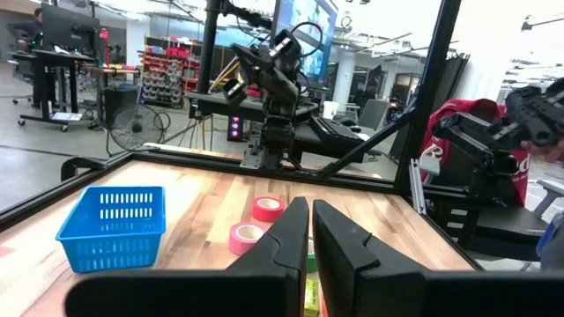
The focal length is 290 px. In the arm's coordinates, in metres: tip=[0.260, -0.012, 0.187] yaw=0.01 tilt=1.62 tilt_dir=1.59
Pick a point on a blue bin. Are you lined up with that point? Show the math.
Blue bin: pixel (99, 243)
Going straight down, the gripper lands: below the image
Error right in the image ≈ -0.218 m
Error up in the image ≈ 0.205 m
Image right, in the arm's axes = (cos(yaw), sin(yaw)) = (cos(0.01), sin(0.01)) = (1.000, 0.010)
Image up, in the arm's axes = (-sin(yaw), cos(yaw)) = (-0.010, 1.000)
Move = error right × image right + error up × image up = -0.218 × (1.000, 0.010) + 0.205 × (-0.010, 1.000) = (-0.220, 0.203) m
Goal = tip + move = (0.260, -0.012) + (-0.220, 0.203) = (0.040, 0.191) m
Length of the move = √((-0.220)² + 0.203²) = 0.299 m
Lined up (within 0.02 m)? 0.299 ≥ 0.02, so no
